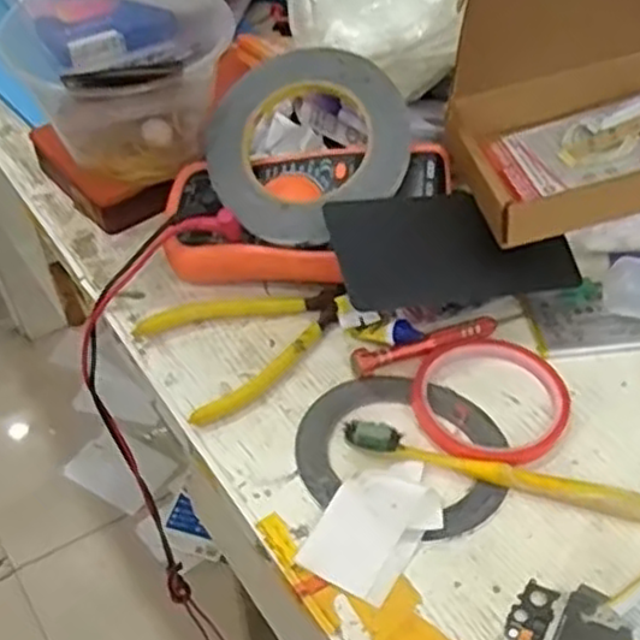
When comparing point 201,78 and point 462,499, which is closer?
point 462,499

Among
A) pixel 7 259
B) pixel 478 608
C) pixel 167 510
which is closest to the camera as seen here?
pixel 478 608

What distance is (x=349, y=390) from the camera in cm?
49.4

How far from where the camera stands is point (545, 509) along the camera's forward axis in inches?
17.15

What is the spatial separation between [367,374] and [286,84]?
0.626 ft

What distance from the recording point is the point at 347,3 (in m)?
0.557

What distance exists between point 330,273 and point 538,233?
12.4 cm

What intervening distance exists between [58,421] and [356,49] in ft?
3.616

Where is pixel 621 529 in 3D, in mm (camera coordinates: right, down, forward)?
(162, 113, 427)

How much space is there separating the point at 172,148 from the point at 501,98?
226 mm

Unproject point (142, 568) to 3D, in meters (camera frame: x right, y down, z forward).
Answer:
(-0.295, 0.413, 1.310)

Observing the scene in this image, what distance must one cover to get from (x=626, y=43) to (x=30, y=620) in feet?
3.777

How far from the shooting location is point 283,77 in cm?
55.2

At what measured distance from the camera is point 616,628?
1.247ft

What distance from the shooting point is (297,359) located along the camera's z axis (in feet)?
1.676

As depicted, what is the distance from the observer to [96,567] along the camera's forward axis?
4.241 ft

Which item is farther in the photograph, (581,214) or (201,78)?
(201,78)

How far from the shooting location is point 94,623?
126.5cm

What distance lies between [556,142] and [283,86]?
0.582 ft

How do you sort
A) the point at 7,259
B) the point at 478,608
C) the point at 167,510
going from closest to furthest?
the point at 478,608 → the point at 167,510 → the point at 7,259

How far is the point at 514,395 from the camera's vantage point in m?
0.494

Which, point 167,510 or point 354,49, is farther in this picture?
point 167,510

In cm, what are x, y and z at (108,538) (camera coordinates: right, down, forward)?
(-34.9, 36.1, 131.0)
